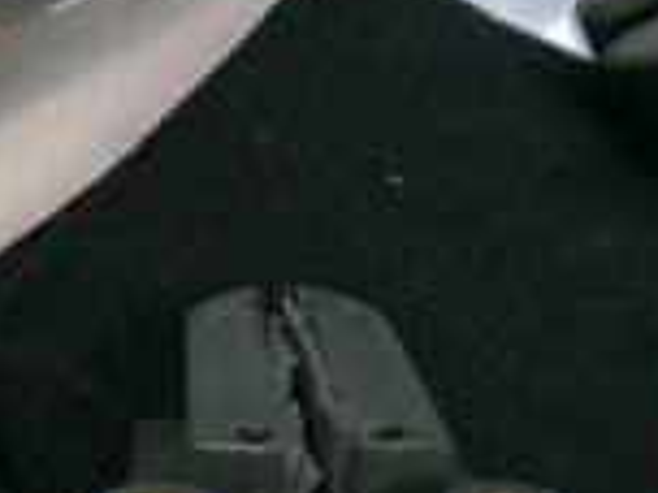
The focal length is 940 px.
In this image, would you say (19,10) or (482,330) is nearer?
(482,330)

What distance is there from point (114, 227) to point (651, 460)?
0.067m

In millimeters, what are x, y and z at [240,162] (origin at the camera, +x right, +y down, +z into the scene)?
(-12, -11, 122)

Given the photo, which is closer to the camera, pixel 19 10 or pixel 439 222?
pixel 439 222

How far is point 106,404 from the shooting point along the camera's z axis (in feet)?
0.316

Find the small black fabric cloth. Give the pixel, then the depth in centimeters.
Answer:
(469, 231), 12.5 centimeters

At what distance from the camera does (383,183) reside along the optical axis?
0.126 metres

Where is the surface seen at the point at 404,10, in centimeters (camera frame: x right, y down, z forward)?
(1.0, -3.5, 14.7)

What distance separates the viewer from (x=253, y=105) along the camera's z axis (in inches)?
5.05

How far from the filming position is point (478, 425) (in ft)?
0.358

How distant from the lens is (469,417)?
11.0 centimetres

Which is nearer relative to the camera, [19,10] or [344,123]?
[344,123]

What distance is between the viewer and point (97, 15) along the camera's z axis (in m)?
0.173

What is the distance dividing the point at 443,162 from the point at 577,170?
0.019 meters

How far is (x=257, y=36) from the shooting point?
137mm

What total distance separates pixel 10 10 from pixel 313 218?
82 millimetres

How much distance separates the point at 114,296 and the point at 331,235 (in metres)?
0.029

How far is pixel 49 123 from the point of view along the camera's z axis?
15.7 centimetres
